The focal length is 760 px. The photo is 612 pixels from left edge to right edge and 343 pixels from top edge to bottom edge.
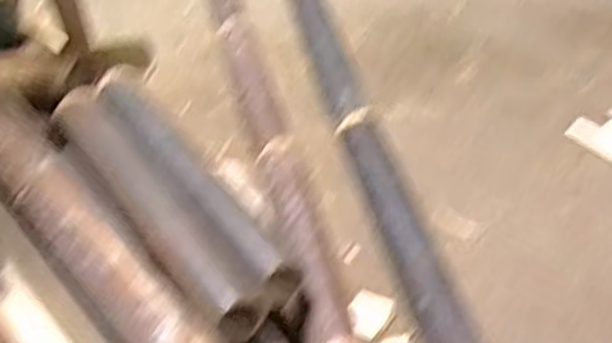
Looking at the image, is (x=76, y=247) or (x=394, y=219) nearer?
(x=76, y=247)

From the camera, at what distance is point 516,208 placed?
47.57 inches

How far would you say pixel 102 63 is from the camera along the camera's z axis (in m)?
1.23

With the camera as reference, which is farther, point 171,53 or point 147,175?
point 171,53

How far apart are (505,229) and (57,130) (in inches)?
27.19

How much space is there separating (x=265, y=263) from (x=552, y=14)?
1010 millimetres

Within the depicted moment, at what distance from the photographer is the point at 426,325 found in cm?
98.2

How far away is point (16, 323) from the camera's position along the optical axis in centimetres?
88.7

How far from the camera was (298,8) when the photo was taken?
152.1cm

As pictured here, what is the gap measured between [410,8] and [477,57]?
201 millimetres

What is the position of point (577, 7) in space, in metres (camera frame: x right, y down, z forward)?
(0.579, -0.350, 1.637)

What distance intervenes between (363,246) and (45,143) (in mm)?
489

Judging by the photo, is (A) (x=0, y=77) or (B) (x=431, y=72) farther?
(B) (x=431, y=72)

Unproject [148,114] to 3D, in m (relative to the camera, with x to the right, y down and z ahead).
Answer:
(-0.237, -0.085, 1.151)

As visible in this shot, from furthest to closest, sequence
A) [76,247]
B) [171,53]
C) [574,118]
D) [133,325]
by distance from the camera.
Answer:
[171,53] → [574,118] → [76,247] → [133,325]

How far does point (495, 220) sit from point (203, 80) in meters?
0.61

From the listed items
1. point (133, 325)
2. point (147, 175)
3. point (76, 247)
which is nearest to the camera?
point (133, 325)

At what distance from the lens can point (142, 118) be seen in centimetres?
113.2

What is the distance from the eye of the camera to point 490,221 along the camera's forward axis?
117.8cm

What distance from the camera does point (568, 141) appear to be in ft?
4.36

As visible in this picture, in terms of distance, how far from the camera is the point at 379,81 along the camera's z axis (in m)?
1.41

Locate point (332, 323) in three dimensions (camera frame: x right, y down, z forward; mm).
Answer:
(33, 189, 950)

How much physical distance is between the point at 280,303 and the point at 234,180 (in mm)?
226
